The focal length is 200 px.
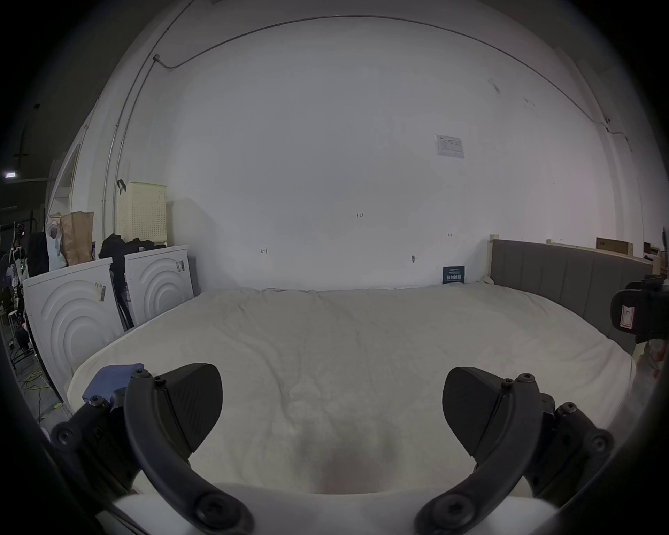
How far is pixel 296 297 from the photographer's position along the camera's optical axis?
3.507 ft

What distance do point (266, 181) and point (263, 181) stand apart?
15 mm

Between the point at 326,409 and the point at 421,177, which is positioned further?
the point at 421,177

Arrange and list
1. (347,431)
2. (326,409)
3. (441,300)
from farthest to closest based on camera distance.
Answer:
(441,300) → (326,409) → (347,431)

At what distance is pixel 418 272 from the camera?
1.231 meters

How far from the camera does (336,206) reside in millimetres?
1199

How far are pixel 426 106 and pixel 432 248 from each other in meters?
1.061

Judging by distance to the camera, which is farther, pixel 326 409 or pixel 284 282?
pixel 284 282

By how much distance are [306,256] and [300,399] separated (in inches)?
38.38

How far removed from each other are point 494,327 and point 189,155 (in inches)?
87.67

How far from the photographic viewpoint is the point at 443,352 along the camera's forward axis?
1.598 ft

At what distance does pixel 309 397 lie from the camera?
0.368 metres

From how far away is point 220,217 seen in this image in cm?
125.8

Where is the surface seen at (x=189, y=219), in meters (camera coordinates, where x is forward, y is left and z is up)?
(1.280, 1.156, 0.390)

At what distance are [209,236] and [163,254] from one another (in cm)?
40.7

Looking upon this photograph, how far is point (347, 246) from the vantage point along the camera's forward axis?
4.048 ft

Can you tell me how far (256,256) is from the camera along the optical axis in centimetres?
128.6

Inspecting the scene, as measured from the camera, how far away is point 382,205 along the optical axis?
46.43 inches

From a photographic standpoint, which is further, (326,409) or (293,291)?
(293,291)

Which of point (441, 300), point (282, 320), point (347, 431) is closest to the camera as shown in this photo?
point (347, 431)

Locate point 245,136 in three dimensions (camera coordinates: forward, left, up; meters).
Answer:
(1.141, 0.649, 0.961)

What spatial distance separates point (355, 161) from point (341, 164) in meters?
0.091

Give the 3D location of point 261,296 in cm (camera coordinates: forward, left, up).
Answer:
(106.9, 41.7, -16.2)
